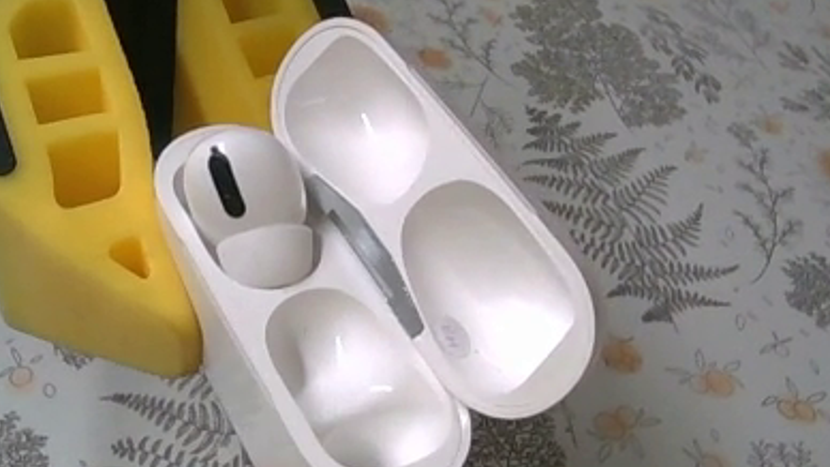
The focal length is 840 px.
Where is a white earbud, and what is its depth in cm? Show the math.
Pixel: (244, 183)
Edge pixels: (221, 131), (279, 285)
Span in the image = √((279 - 221)² + (285 - 131)²) = 165 px
Physical span ≈ 2.1 cm
Depth = focal length · physical span / span in the image = 840 · 2.1 / 165 = 10.7 cm
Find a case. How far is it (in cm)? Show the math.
Pixel: (347, 412)
Edge pixels: (219, 394), (494, 166)
Span in the image = √((494 - 219)² + (394 - 166)²) = 357 px
Physical span ≈ 4.7 cm
Depth = focal length · physical span / span in the image = 840 · 4.7 / 357 = 11.1 cm
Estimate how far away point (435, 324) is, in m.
0.101
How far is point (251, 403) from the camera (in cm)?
10.6
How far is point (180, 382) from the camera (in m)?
0.342
